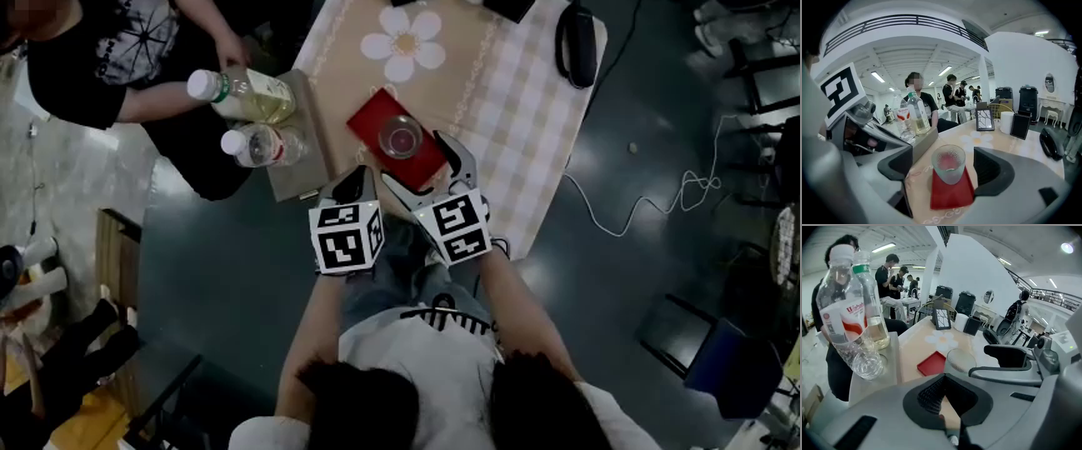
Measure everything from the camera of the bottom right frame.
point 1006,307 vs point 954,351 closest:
point 954,351
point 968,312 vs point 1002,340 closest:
point 1002,340
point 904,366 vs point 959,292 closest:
point 904,366
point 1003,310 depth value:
2.16 m
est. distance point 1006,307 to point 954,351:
3.23 m
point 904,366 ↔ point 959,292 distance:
2.69 m
